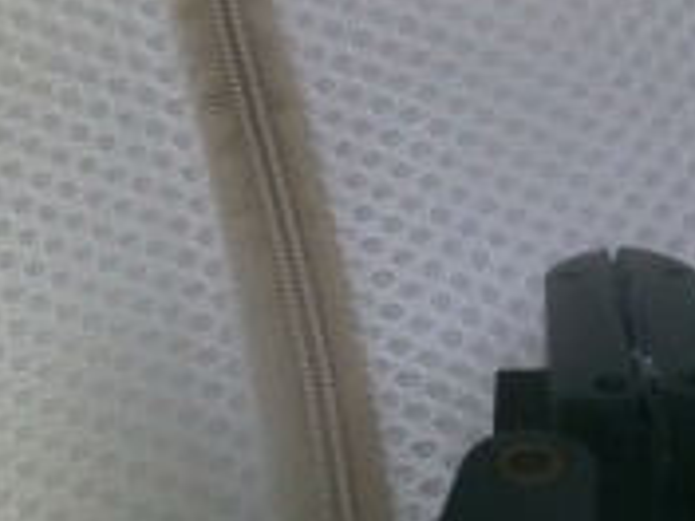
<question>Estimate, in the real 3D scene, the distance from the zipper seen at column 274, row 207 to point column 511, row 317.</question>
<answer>3.4 cm</answer>
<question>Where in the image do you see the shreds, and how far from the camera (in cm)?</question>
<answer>Not in frame</answer>
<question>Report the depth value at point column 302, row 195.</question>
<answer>11.8 cm</answer>
